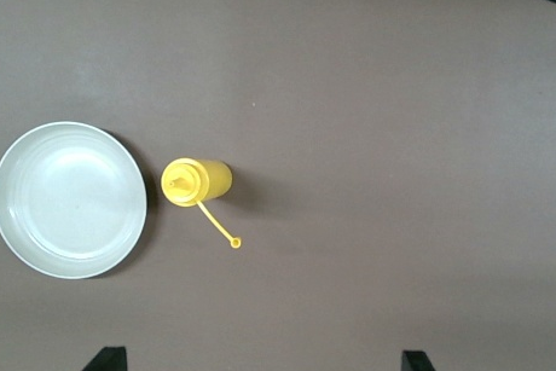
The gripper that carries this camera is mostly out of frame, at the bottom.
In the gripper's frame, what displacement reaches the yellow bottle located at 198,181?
Left: 8.2cm, then up: 3.5cm, then forward: 29.1cm

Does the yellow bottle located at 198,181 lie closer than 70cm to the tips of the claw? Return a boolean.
True

